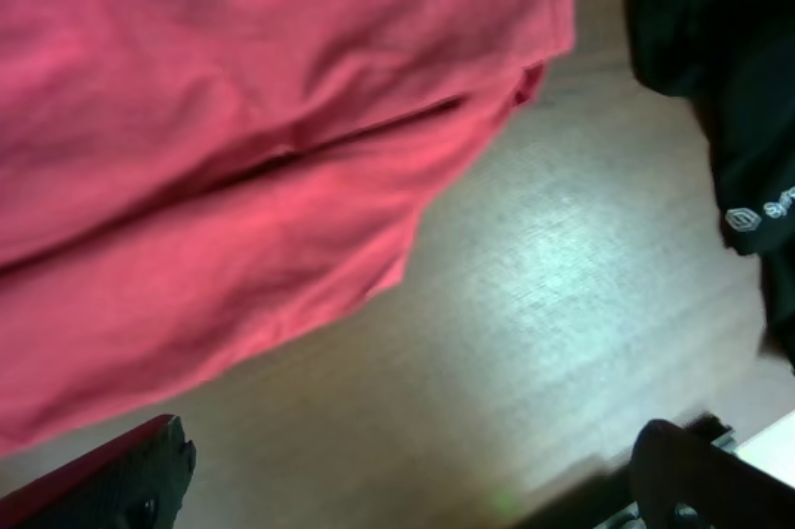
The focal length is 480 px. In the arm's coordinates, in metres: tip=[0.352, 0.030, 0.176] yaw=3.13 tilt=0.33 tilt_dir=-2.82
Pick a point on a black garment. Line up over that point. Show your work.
Black garment: at (777, 61)
Spot straight below the gripper: (311, 236)
Offset right in the image ≈ 0.266 m
Offset up in the image ≈ 0.089 m
Image right, in the arm's axes = (cos(yaw), sin(yaw)) = (cos(3.13), sin(3.13)) = (-1.000, 0.012)
Image up, in the arm's axes = (-sin(yaw), cos(yaw)) = (-0.012, -1.000)
Move = offset right · image right + offset up · image up = 0.266 · (-1.000, 0.012) + 0.089 · (-0.012, -1.000) = (-0.267, -0.086) m
Target = tip + move = (0.352, 0.030) + (-0.267, -0.086) = (0.085, -0.056) m
Length of the move = √((-0.267)² + (-0.086)²) = 0.281 m
Lined up before moving (within 0.02 m)? 0.281 ≥ 0.02, so no
